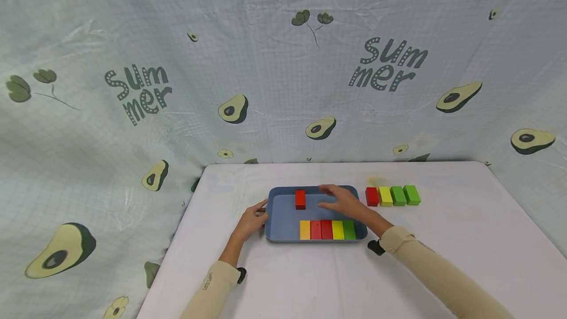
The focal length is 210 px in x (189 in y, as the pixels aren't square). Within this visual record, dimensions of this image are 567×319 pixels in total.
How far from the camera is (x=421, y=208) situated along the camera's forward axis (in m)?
0.617

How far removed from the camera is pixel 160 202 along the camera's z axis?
1.844 ft

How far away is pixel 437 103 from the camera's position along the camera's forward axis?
0.592 meters

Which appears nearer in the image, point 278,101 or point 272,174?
point 278,101

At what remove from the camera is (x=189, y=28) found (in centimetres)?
44.2

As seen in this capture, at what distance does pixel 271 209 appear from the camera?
25.35 inches

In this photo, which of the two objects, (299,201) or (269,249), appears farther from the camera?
(299,201)

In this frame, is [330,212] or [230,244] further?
[330,212]

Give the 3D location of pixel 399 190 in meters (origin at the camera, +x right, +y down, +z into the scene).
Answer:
(0.344, 0.102, 0.645)

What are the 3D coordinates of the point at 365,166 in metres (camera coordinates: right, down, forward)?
(0.290, 0.026, 0.770)

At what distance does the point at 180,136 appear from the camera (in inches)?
25.35

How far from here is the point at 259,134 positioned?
684 mm

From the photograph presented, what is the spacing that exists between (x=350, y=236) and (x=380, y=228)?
0.133 metres

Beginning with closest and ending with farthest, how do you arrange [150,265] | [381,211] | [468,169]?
[150,265], [381,211], [468,169]

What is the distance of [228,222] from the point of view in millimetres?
629

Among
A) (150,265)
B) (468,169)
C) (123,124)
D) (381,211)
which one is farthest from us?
(468,169)

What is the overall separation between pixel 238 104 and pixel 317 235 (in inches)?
17.90

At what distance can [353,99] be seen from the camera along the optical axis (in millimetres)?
584

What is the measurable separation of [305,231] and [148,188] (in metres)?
0.431

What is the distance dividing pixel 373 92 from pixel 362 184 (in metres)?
0.318

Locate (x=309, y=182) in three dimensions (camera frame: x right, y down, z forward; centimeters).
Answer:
(8.1, 8.6, 72.5)

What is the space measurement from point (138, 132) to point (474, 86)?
83.5 cm

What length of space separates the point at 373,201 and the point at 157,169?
0.619 m
